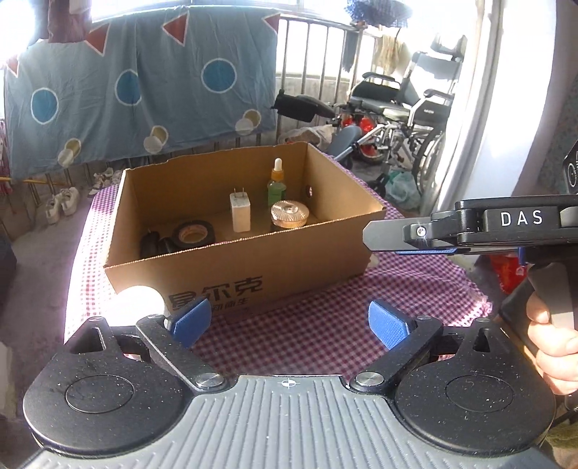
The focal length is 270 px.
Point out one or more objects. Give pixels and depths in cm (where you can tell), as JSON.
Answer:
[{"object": "checked worktop", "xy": [397, 289], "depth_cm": 33.1}, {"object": "wheelchair", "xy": [405, 108]}, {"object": "blue patterned sheet", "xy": [144, 90], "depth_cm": 109.4}]

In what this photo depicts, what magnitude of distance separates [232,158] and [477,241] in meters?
0.36

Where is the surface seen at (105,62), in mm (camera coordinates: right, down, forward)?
(-918, -875, 895)

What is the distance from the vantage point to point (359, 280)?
33.6 centimetres

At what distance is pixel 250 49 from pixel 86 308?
4.798 feet

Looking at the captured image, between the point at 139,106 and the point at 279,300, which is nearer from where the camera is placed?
the point at 279,300

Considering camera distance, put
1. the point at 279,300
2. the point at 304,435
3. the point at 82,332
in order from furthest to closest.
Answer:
the point at 279,300, the point at 82,332, the point at 304,435

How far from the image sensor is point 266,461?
0.121ft

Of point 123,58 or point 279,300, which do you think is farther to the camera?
point 123,58

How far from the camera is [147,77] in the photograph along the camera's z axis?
41.81 inches

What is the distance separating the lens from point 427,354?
0.08 metres

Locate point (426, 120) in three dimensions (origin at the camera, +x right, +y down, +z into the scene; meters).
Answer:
(0.651, -0.561, 1.086)

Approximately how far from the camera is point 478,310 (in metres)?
0.30

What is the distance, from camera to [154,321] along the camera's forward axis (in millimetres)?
88

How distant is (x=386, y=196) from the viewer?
127.8 centimetres

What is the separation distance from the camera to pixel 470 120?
0.83 meters

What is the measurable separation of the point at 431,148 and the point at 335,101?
811 mm

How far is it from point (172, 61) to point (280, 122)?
0.79 metres
